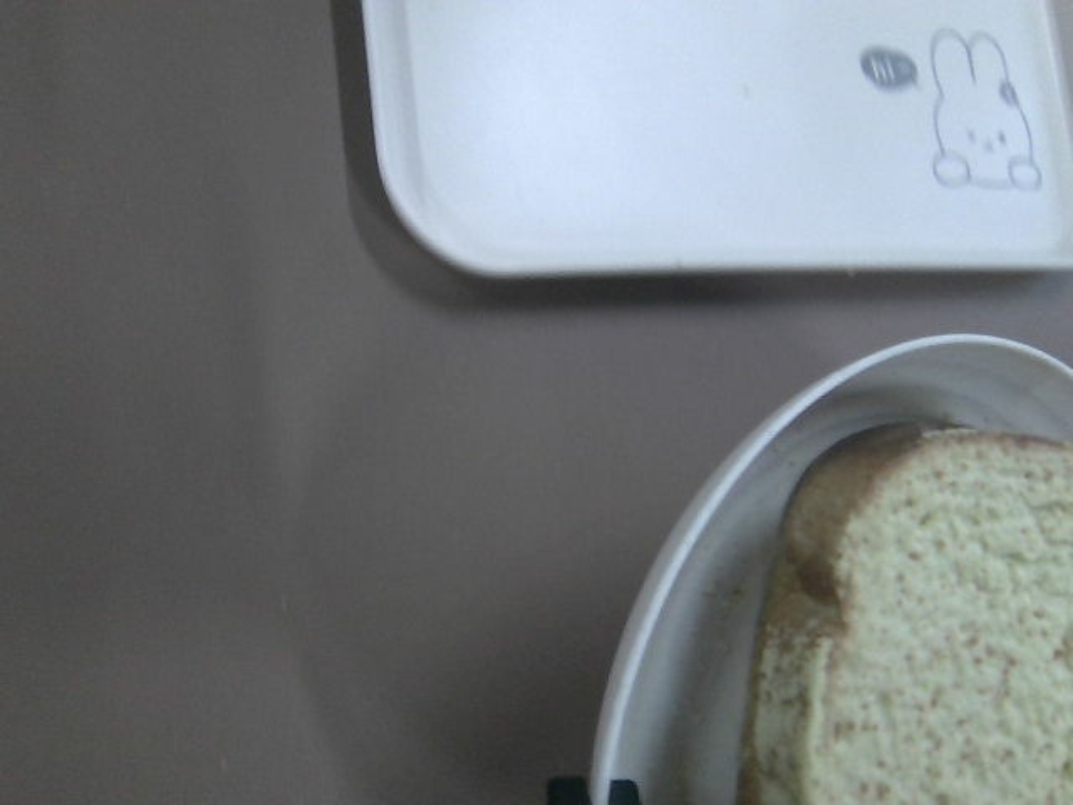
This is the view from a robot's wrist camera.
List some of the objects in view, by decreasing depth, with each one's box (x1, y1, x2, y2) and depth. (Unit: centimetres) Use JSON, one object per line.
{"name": "white rectangular tray", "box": [362, 0, 1073, 277], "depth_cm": 24.5}
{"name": "white bowl", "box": [590, 335, 1073, 805], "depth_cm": 17.4}
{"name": "bread slice", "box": [738, 428, 1073, 805], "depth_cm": 15.4}

